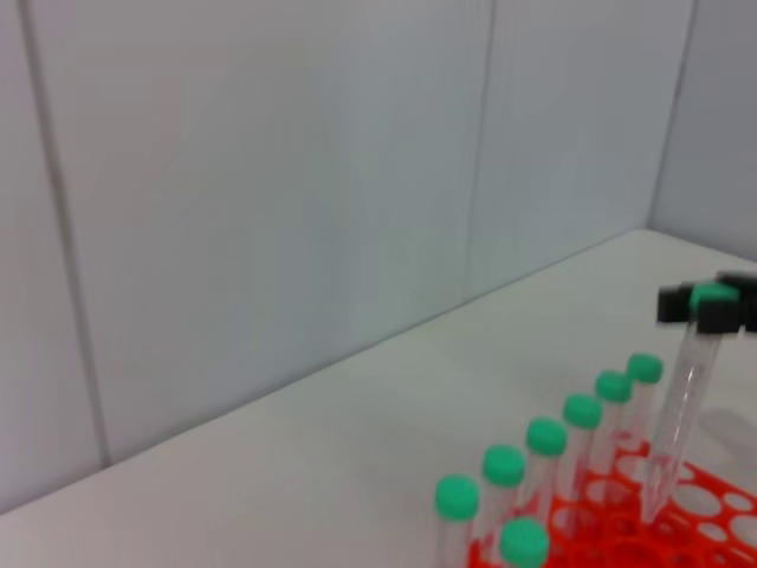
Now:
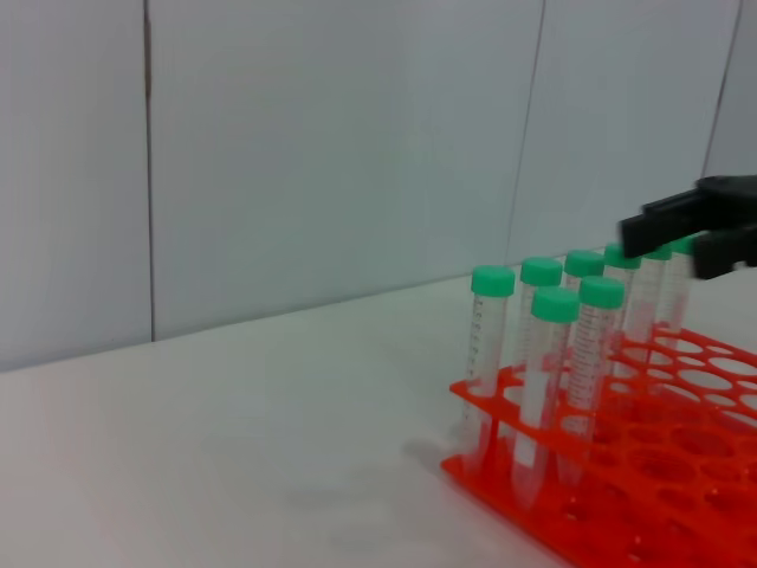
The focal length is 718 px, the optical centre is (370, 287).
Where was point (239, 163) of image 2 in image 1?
[180, 282]
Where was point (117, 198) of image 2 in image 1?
[51, 350]
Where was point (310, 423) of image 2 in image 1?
out of view
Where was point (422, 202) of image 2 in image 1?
[378, 265]
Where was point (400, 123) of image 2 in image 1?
[349, 197]
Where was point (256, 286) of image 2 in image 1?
[210, 389]
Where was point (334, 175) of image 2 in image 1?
[283, 265]
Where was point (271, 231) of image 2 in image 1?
[221, 334]
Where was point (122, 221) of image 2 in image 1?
[59, 371]
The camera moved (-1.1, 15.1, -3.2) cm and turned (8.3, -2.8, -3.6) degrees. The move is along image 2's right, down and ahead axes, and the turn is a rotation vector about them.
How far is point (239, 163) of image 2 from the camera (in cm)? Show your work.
Same point in image 1: (180, 282)
Lens distortion: small
Without the rotation = (180, 282) rotated by (-8.3, 2.8, 3.6) degrees = (213, 375)
Shift in y = 375 - 163 = 212 px
Pixels from centre = 375 - 287 = 88 px
Depth = (focal length * move down - pixels from centre * move ahead) / shift = (718 * 15.1 - 88 * (-3.2)) / 212 = (10841.8 - (-281.6)) / 212 = 11123.4 / 212 = 52.5 cm
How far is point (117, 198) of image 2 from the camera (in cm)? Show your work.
Same point in image 1: (51, 350)
Lens distortion: small
Without the rotation = (51, 350) rotated by (-8.3, 2.8, 3.6) degrees = (79, 435)
Shift in y = 435 - 198 = 237 px
Pixels from centre = 435 - 287 = 148 px
Depth = (focal length * move down - pixels from centre * move ahead) / shift = (718 * 15.1 - 148 * (-3.2)) / 237 = (10841.8 - (-473.6)) / 237 = 11315.4 / 237 = 47.7 cm
